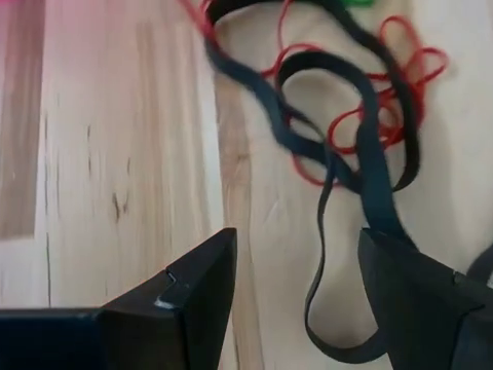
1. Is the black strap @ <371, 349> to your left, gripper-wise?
No
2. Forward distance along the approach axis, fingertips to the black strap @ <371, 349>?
2.2 cm
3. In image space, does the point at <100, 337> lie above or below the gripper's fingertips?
Below
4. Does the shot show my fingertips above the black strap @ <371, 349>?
Yes
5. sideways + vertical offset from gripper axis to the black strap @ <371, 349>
Right: 3.5 cm, then down: 6.8 cm
